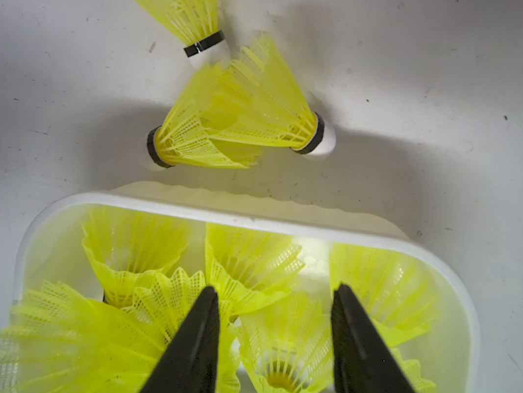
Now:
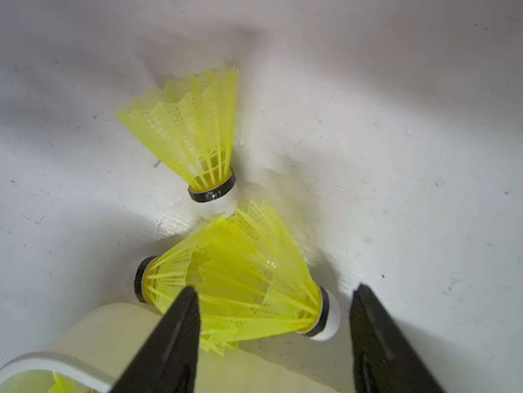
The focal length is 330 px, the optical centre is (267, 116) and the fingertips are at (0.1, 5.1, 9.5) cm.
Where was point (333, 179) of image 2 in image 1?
[311, 24]
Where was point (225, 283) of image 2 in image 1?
[228, 116]
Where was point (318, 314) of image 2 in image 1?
[313, 133]
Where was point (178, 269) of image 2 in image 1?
[185, 117]
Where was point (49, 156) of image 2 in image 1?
[48, 66]
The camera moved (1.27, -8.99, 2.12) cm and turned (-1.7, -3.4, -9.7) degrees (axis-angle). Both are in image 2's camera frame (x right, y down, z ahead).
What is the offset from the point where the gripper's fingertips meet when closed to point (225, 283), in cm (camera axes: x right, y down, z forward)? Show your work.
Match in image 1: (228, 116)
Lens distortion: small
Without the rotation = (228, 116) rotated by (1.7, 3.4, 9.7) degrees = (249, 101)
Parallax in y = 101 - 283 = -182 px
Pixels from centre = 101 - 116 = -15 px
Depth = (focal length × move down - pixels from centre × move ahead) / parallax = (330 × (-8.99) - (-15) × 2.12) / (-182) = (-2966.7 - (-31.8)) / (-182) = -2934.9 / (-182) = 16.1 cm
Right of the camera ≈ -2.1 cm
Down from the camera ≈ 7.6 cm
From the fingertips = (right, down, depth) - fingertips = (-2.1, 7.6, 16.1) - (0.1, 5.1, 9.5) = (-2.2, 2.5, 6.6) cm
Would the fingertips close on that exact spot? no
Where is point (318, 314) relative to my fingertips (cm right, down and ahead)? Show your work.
Match in image 1: (313, 133)
Lens distortion: small
Without the rotation = (313, 133) rotated by (1.7, 3.4, 9.7) degrees = (330, 133)
Parallax in y = 133 - 314 = -181 px
Pixels from centre = 133 - 116 = 17 px
Depth = (focal length × move down - pixels from centre × move ahead) / parallax = (330 × (-8.99) - 17 × 2.12) / (-181) = (-2966.7 - 36.04) / (-181) = -3002.74 / (-181) = 16.6 cm
Right of the camera ≈ 2.6 cm
Down from the camera ≈ 9.3 cm
From the fingertips = (right, down, depth) - fingertips = (2.6, 9.3, 16.6) - (0.1, 5.1, 9.5) = (2.5, 4.2, 7.1) cm
Would the fingertips close on that exact spot? no
